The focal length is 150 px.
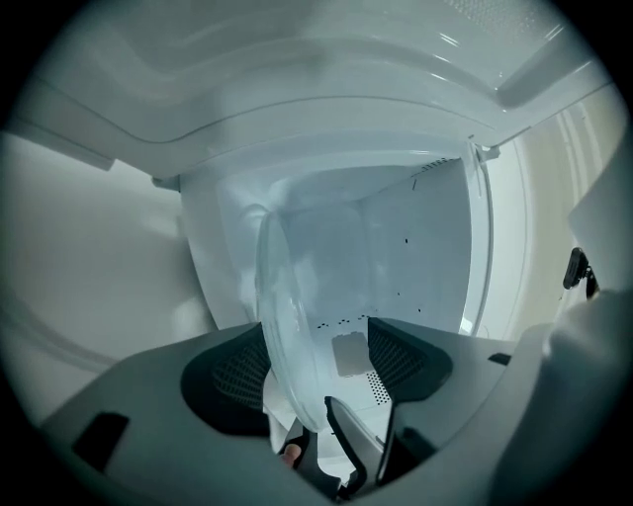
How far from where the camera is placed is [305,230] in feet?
1.00

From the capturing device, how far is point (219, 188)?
0.08 metres

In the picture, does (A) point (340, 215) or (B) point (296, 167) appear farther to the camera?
(A) point (340, 215)

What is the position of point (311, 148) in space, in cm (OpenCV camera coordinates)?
(-0.4, -5.5, 7.1)

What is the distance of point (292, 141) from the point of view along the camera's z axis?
6.4 cm

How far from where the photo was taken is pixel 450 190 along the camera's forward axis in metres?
0.10

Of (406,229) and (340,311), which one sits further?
(340,311)

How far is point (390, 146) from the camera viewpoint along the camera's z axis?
74 mm

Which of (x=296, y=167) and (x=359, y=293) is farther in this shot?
(x=359, y=293)

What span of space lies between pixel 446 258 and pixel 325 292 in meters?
0.25

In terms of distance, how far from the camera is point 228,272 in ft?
0.29

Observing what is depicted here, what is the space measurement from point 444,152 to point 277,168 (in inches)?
4.53

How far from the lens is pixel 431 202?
12.2 cm

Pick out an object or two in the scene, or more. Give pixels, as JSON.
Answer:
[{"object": "clear glass turntable plate", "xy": [288, 326]}]

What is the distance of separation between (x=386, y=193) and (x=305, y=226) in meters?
0.17

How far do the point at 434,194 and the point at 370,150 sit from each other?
0.09m

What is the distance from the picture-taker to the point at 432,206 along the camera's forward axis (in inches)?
4.78

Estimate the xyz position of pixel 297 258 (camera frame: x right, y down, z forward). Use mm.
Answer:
(-45, 16, 310)
